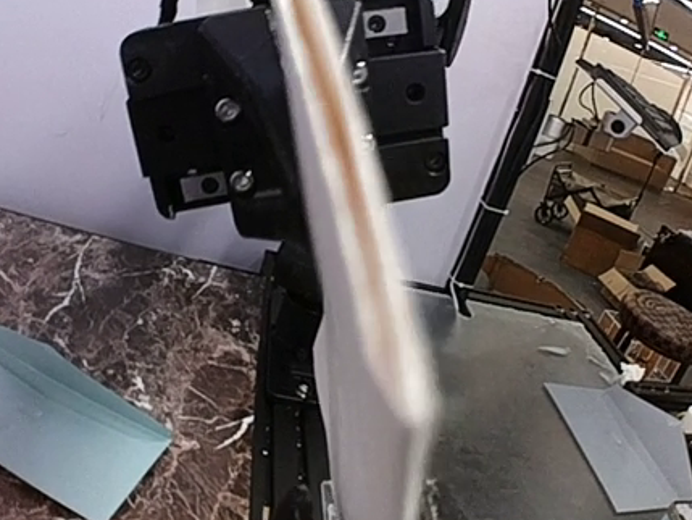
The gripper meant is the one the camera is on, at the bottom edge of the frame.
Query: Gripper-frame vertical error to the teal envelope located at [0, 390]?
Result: 0.204 m down
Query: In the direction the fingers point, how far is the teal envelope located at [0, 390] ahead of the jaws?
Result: 0.223 m
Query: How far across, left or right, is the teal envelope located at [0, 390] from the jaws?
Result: 0.298 m to the left
